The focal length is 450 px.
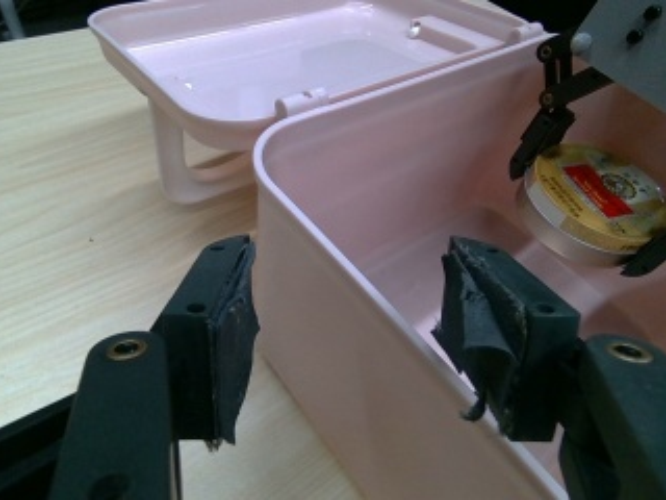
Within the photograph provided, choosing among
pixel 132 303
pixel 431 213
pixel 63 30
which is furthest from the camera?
pixel 63 30

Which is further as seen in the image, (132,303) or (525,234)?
(525,234)

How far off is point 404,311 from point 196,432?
0.204 m

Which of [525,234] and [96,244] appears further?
[525,234]

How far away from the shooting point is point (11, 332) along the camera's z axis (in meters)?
0.224

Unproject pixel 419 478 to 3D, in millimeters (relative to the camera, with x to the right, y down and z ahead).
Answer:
(28, 74, 146)

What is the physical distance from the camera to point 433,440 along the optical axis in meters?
0.129

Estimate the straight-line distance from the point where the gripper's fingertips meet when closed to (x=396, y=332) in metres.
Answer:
0.020

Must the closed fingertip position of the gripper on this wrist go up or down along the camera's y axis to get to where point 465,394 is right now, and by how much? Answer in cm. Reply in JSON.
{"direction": "down", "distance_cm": 2.1}

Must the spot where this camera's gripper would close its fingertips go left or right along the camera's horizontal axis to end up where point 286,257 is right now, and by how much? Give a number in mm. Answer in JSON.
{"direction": "left", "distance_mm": 21}

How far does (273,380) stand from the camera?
22.9 centimetres

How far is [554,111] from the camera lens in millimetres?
234

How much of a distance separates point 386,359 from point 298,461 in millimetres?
105

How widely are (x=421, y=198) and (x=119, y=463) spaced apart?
9.71 inches

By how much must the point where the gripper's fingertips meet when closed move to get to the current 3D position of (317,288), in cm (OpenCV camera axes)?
(-0.9, 0.5, 3.4)

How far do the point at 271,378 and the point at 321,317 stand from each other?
9.0 cm

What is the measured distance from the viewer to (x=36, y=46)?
0.394 meters

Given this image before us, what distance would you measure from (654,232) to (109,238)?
0.295 meters

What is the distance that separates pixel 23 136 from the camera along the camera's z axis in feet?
1.040

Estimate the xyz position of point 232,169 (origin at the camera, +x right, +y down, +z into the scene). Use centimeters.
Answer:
(-6.4, -5.0, 28.2)

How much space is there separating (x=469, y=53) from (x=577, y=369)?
0.645ft

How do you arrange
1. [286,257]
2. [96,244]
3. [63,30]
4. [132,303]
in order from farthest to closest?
[63,30] > [96,244] > [132,303] > [286,257]

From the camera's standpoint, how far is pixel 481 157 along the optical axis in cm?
28.9

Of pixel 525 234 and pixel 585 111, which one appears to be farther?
pixel 525 234

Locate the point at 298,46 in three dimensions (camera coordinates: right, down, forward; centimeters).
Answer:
(-2.3, -13.3, 29.5)

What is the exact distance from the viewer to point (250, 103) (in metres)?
0.240

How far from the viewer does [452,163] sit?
0.271 meters
